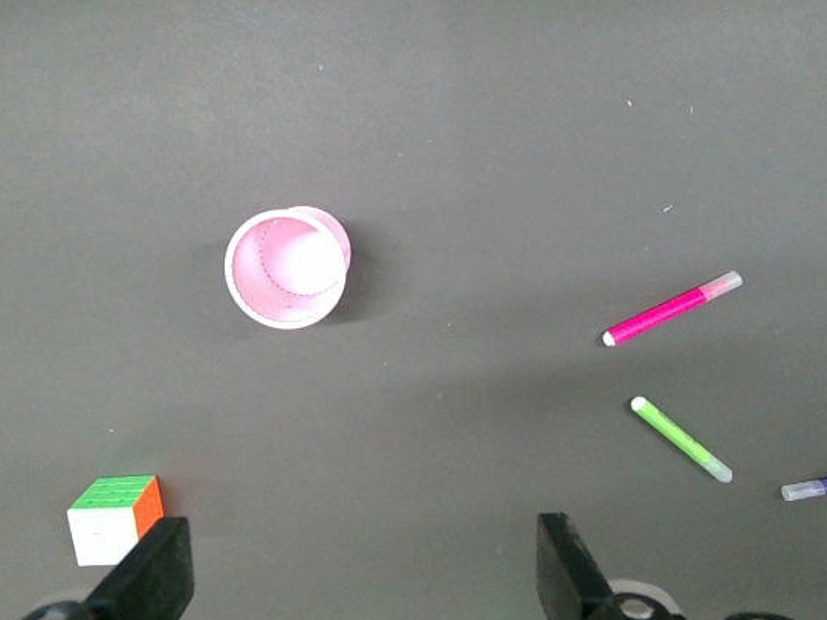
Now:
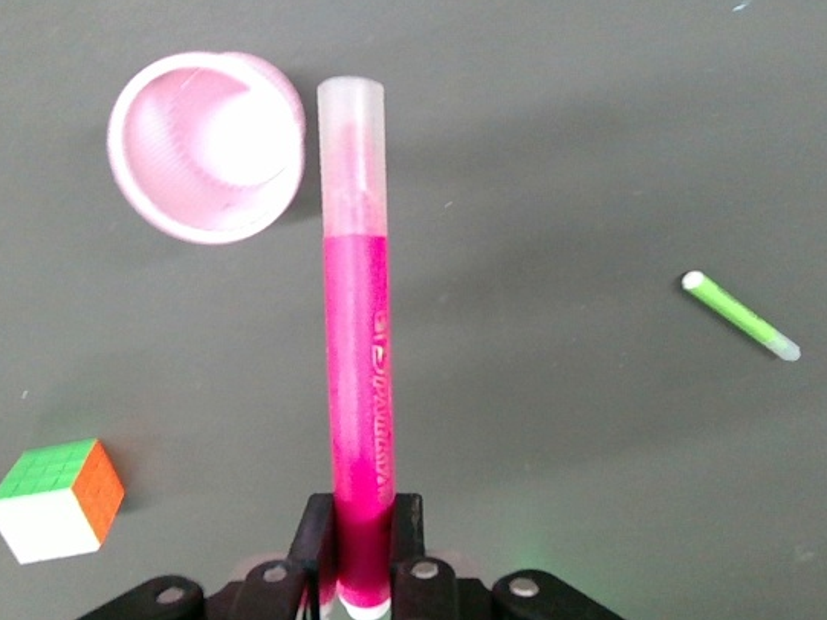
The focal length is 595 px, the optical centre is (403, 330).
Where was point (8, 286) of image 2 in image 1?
[122, 346]
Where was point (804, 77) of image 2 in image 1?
[718, 260]
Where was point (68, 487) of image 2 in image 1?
[130, 507]
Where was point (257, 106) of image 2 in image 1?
[321, 243]
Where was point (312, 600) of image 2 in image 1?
on the gripper
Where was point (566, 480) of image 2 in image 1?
[533, 567]
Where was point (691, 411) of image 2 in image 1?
[642, 518]
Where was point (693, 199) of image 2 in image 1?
[637, 340]
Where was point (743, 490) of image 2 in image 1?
[693, 601]
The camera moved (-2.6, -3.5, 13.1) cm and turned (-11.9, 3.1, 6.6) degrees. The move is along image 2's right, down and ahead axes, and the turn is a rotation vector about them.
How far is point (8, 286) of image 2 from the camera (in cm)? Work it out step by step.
In image 1: (122, 346)
Lens distortion: small
Corrected for the turn = (122, 346) rotated by (11.9, -3.1, -6.6) degrees = (75, 256)
Disparity in x = 75 − 8 = 67 px
Pixels from centre = 75 − 403 = -328 px
Depth = (focal length × move right − pixels from centre × move ahead) / disparity = (595 × (-2.6) − (-328) × 13.1) / 67 = (-1547 − (-4296.8)) / 67 = 2749.8 / 67 = 41.0 cm
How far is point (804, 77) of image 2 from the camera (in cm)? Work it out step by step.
In image 1: (718, 260)
Lens distortion: small
Corrected for the turn = (718, 260) rotated by (11.9, -3.1, -6.6) degrees = (676, 98)
Disparity in x = 676 − 804 = -128 px
Pixels from centre = 676 − 403 = 273 px
Depth = (focal length × move right − pixels from centre × move ahead) / disparity = (595 × (-2.6) − 273 × 13.1) / (-128) = (-1547 − 3576.3) / (-128) = -5123.3 / (-128) = 40.0 cm
